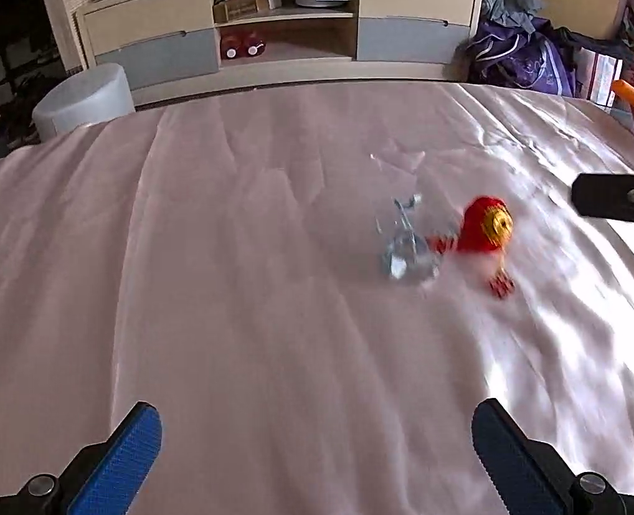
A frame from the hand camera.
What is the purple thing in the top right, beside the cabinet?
A purple bag
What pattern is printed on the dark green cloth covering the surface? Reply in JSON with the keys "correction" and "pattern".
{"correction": "The cloth is pale pink, not dark green", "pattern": "none, it is plain"}
What's the spatial distance between the pink tablecloth at (219,282) and the small red lantern ornament at (485,226) in centimetres?
They're about 16.2 centimeters apart.
Camera distance of the small red lantern ornament at (485,226) in centimetres?
The depth is 21.8 centimeters.
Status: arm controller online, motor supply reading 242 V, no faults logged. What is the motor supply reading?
242 V
How far back from the lens is the pink tablecloth at (219,282) in centimetres?
Around 21.8 centimeters.
how far away is the spot at pixel (179,413) from the camera in this shot
[centimetres]
That's 16.4 centimeters.
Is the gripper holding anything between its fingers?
No, it's empty.
